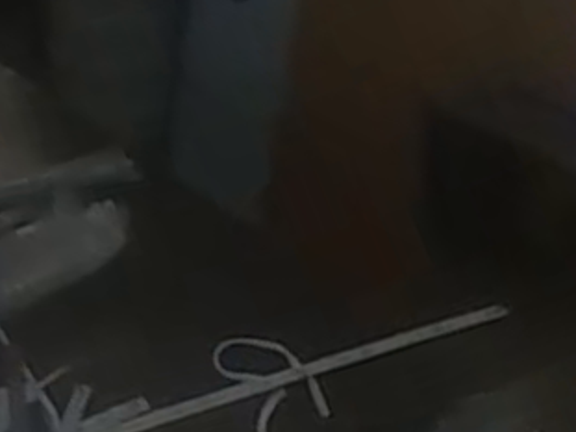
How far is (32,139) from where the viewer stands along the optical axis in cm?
139.1

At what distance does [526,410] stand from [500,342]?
1.228 ft

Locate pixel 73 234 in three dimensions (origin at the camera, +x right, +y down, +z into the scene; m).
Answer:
(-0.186, 0.016, 1.045)

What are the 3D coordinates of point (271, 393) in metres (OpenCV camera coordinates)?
(-0.013, 0.138, 0.937)

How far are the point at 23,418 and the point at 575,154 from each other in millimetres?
1009

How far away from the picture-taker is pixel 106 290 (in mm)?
1032

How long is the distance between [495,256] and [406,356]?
51.2cm

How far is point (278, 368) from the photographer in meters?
0.956

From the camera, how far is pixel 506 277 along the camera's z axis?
1476mm

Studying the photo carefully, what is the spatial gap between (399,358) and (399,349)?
0.012 meters

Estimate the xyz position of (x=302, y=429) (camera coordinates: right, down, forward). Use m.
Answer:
(0.011, 0.163, 0.924)

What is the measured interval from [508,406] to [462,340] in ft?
1.199

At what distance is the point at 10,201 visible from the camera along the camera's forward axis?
1.101 metres

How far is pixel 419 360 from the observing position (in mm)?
993

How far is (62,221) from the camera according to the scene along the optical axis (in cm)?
105.6

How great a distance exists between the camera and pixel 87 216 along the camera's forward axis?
1057 millimetres

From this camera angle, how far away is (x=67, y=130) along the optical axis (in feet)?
4.548
